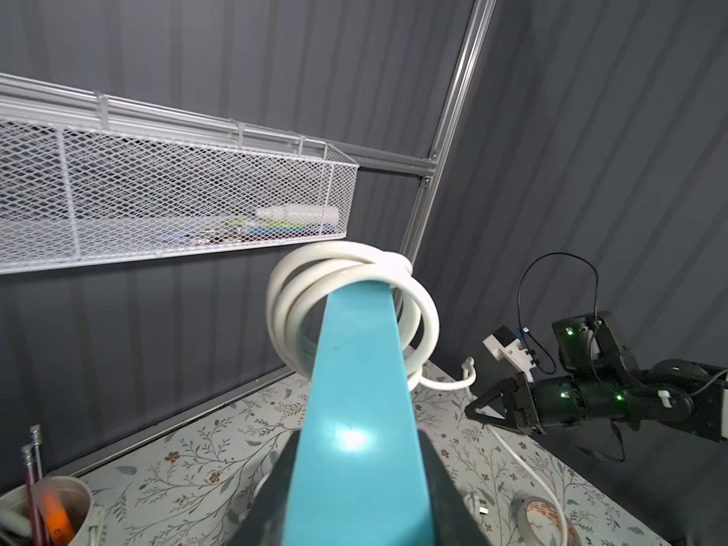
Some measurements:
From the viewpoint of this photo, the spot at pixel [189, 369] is 52.8 centimeters away.
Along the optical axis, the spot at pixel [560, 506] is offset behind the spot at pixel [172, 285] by 11.8 centimeters.
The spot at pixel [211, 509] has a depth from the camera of 42.3 centimeters.
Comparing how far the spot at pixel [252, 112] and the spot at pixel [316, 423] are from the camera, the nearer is the spot at pixel [316, 423].
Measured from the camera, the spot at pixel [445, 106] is 73.0 centimeters away.
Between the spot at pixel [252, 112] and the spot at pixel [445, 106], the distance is 49.1 centimeters.
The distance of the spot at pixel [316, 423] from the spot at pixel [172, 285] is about 45.9 centimeters.
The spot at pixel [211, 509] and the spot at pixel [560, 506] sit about 59.3 centimeters from each other.
